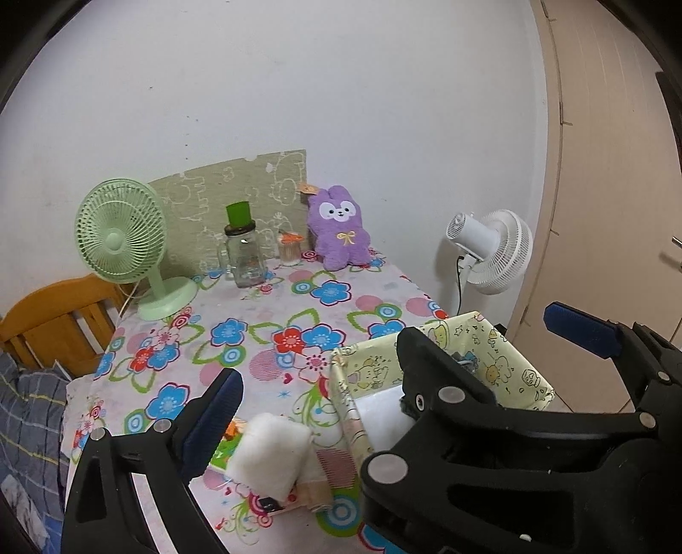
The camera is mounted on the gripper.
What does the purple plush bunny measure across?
Just about 12 centimetres.
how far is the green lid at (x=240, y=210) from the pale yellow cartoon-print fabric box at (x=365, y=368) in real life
Straight line: 41 centimetres.
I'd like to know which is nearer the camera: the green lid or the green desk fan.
Going with the green desk fan.
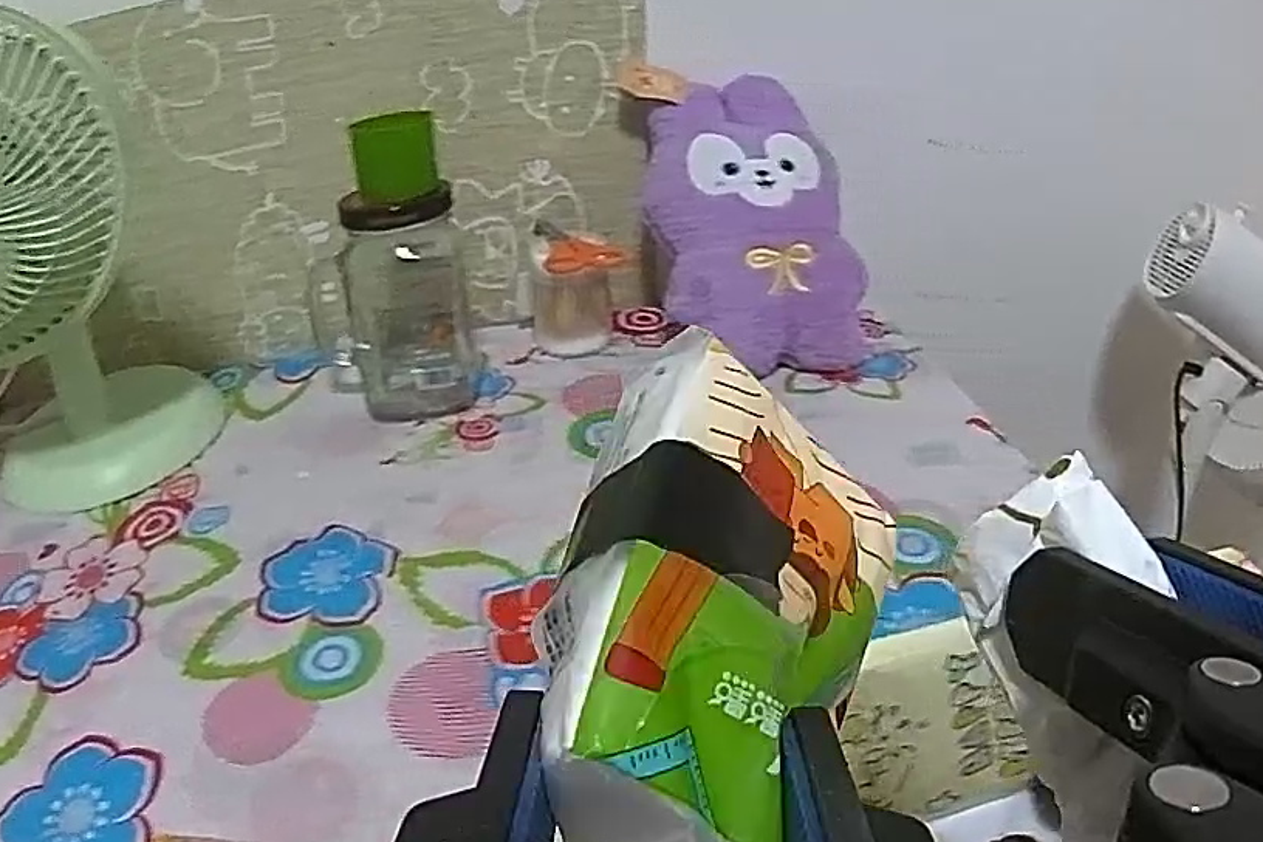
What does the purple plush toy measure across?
Just about 12 centimetres.
